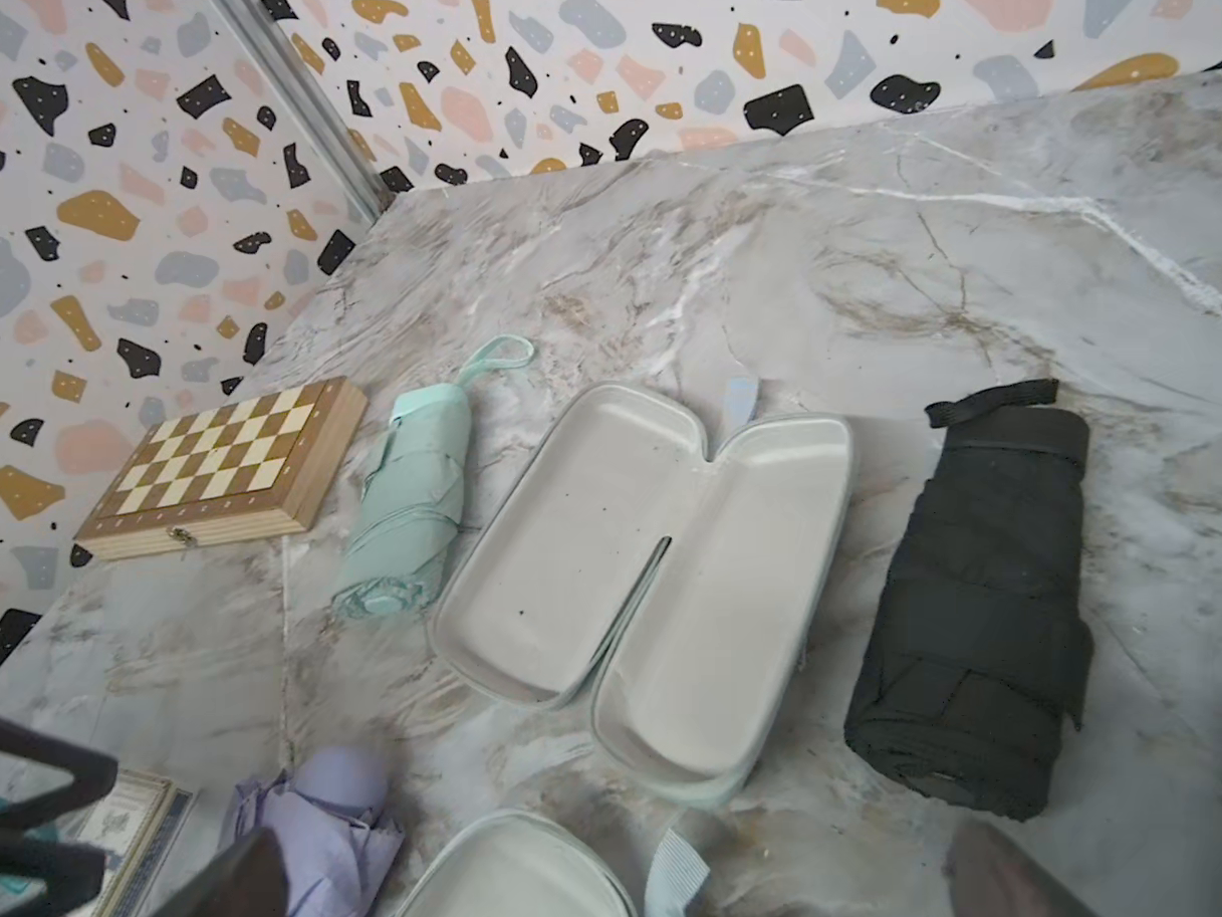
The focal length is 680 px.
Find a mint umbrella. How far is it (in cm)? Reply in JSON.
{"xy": [403, 513], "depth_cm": 39.5}
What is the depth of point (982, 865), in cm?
8.8
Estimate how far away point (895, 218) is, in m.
0.431
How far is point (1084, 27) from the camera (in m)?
0.435
